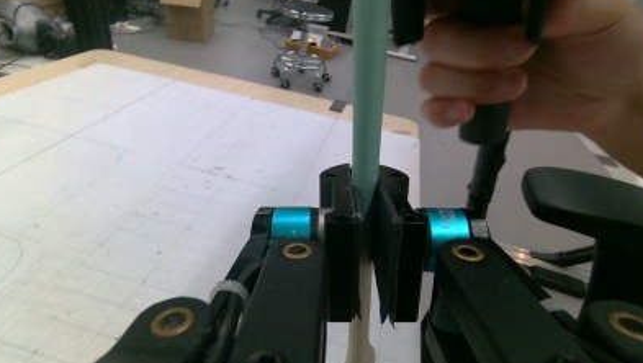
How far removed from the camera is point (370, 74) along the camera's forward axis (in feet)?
0.262

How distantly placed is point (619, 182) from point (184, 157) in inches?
17.83

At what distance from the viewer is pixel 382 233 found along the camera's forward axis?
89 millimetres

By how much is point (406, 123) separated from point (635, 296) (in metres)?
0.331

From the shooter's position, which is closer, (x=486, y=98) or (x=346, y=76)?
(x=486, y=98)

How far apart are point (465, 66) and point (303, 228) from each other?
0.396 ft

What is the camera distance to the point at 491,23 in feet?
0.494

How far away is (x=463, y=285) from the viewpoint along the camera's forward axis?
0.062 meters

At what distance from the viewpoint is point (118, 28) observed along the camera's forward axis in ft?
9.012

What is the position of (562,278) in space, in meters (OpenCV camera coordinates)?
(0.886, 0.359, 1.289)

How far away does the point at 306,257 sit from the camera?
0.070 m

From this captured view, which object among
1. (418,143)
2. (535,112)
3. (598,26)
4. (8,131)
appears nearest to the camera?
(598,26)

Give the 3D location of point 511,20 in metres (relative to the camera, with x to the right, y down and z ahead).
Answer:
(0.081, -0.069, 0.149)

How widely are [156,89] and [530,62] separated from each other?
0.473 metres

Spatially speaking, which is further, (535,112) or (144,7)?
(144,7)

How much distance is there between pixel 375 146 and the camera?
0.090m

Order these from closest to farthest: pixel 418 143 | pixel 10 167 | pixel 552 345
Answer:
pixel 552 345, pixel 10 167, pixel 418 143

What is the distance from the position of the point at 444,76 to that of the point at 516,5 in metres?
0.040

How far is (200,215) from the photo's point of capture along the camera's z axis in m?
0.310

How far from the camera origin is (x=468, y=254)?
0.236ft

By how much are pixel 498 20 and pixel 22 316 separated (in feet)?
1.002

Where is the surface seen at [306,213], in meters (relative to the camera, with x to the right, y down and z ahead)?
(-0.004, 0.008, 0.088)

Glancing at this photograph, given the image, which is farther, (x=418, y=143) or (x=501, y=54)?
(x=418, y=143)
